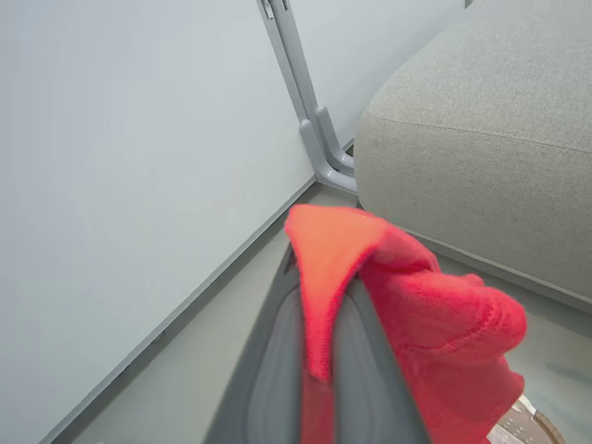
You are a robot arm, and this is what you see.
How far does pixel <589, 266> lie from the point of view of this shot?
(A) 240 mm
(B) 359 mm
B
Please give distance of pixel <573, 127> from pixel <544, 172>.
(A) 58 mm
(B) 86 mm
A
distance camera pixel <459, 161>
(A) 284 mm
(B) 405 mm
B
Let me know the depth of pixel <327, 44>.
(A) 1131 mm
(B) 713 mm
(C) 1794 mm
B
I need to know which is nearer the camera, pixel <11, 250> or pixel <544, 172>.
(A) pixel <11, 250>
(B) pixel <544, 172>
B
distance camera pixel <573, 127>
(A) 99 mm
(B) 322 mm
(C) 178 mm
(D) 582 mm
B
